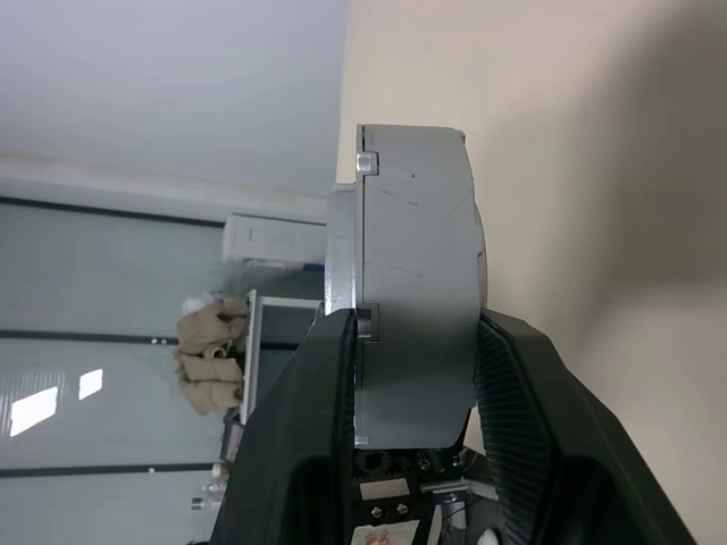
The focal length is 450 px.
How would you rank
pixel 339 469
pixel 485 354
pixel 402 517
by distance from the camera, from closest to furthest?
pixel 339 469, pixel 485 354, pixel 402 517

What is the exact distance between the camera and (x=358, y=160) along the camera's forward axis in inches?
3.95

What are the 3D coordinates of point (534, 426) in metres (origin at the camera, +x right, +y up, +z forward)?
(0.025, -0.022, 0.065)

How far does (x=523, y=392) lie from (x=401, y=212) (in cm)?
4.3

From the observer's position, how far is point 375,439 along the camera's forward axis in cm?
10.4

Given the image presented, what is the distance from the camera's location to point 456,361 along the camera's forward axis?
9.1 cm

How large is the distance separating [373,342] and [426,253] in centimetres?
2.1

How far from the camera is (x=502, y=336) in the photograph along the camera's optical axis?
0.078 meters

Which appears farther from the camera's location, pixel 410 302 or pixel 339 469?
pixel 410 302

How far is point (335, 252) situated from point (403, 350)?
0.028 m

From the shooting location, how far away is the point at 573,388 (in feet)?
0.220

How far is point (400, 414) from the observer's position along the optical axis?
0.099 m

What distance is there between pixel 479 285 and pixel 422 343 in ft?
0.055

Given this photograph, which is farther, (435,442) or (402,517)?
(402,517)

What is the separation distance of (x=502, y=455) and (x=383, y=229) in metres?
0.048

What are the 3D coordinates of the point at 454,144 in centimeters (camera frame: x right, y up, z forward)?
(2.3, 3.0, 10.4)

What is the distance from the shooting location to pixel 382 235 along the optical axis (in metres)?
0.092

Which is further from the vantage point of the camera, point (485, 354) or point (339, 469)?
point (485, 354)

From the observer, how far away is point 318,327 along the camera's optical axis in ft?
0.266

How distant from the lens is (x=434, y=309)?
3.50 inches

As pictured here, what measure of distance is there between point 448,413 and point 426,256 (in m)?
0.036

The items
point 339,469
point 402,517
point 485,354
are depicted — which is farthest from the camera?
point 402,517

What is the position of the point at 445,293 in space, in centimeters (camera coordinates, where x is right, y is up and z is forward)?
(1.7, -0.4, 8.9)
